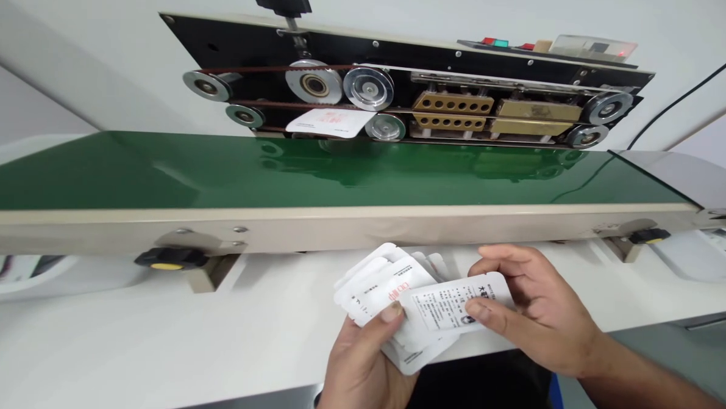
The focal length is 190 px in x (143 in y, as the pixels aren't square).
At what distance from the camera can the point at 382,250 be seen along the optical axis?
201mm

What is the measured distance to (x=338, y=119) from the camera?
0.682ft

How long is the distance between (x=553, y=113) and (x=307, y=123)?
0.281 meters

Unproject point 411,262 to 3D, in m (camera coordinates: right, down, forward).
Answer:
(0.043, 0.069, 0.175)

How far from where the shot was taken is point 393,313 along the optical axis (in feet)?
0.533

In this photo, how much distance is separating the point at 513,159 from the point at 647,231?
0.691 feet

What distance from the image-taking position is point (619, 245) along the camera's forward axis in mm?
184

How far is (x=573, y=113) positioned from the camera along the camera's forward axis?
165mm

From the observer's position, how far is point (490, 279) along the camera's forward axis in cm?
13.4

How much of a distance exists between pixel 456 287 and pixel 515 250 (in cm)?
6.2

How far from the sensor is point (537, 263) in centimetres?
11.2

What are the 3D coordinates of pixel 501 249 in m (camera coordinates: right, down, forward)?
(0.105, 0.047, 0.127)

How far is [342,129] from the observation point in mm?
196

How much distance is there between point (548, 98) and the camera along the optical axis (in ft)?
0.599

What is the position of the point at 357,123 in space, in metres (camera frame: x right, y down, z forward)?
(-0.004, -0.104, 0.202)
